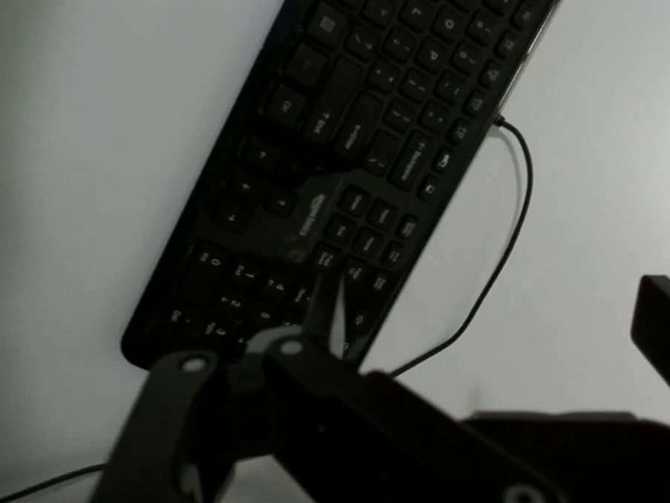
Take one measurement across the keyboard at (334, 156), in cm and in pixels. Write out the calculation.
Physical size ≈ 13.5 cm
Opposite edges: (235, 102), (440, 215)
Size in the image = √((440 − 235)² + (215 − 102)²) = 234 px
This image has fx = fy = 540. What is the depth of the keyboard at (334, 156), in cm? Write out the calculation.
Distance from the camera = focal length × physical size / size in the image = 540 × 13.5 / 234 = 31.2 cm
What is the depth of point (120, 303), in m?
0.308
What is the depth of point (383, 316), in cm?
34.4
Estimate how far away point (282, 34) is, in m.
0.284
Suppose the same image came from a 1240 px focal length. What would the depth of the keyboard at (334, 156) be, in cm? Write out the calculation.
Distance from the camera = focal length × physical size / size in the image = 1240 × 13.5 / 234 = 71.5 cm
